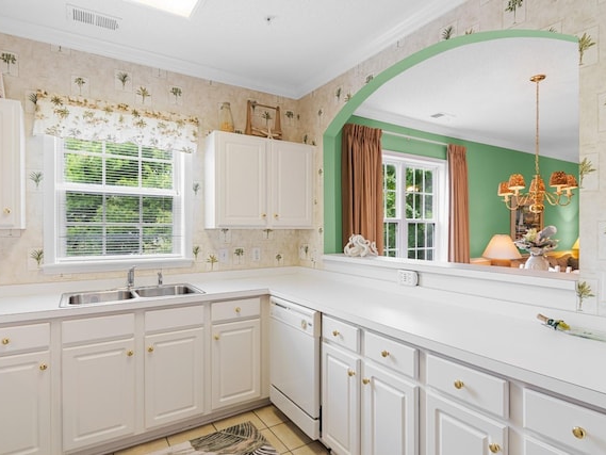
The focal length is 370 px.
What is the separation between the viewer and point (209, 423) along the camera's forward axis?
2525 mm

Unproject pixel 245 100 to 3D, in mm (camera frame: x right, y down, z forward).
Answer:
(-507, -1121, 3262)

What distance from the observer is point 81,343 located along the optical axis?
6.87ft

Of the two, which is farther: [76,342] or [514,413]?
[76,342]

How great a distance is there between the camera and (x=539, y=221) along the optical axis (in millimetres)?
6104

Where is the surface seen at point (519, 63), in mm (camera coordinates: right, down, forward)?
(1760, -1334, 2959)

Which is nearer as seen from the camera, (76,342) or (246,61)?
(76,342)

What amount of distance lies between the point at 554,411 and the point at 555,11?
1.65m

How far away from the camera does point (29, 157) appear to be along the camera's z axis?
245cm

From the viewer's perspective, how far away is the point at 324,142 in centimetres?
321

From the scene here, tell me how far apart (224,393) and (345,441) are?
0.95 metres

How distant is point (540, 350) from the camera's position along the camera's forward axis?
51.5 inches

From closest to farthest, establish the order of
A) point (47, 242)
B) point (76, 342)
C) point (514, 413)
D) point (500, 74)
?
point (514, 413) < point (76, 342) < point (47, 242) < point (500, 74)

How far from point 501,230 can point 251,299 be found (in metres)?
4.55

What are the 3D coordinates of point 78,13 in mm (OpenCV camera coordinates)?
(-1363, -1299, 2259)

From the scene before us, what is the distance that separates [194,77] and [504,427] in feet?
9.98

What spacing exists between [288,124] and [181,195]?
1.21 meters

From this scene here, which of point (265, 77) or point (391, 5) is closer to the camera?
point (391, 5)

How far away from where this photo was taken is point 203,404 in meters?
2.45

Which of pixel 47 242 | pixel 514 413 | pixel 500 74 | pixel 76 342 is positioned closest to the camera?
pixel 514 413

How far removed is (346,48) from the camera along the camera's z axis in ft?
8.79

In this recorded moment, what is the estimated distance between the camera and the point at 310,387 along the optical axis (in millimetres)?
2195

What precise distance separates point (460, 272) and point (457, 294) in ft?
0.44
